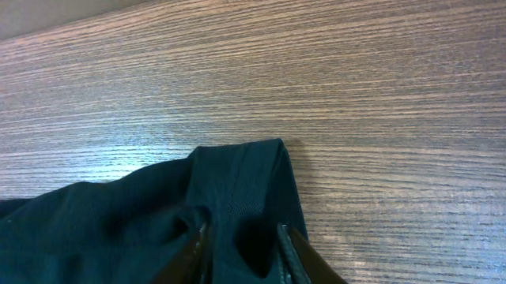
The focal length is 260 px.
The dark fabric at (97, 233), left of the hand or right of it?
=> In this image, the dark fabric at (97, 233) sits on the gripper's left.
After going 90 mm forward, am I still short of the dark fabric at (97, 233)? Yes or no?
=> No
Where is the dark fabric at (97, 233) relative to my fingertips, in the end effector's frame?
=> The hand-frame displacement from the fingertips to the dark fabric at (97, 233) is 92 mm to the left, 43 mm down and 43 mm forward.
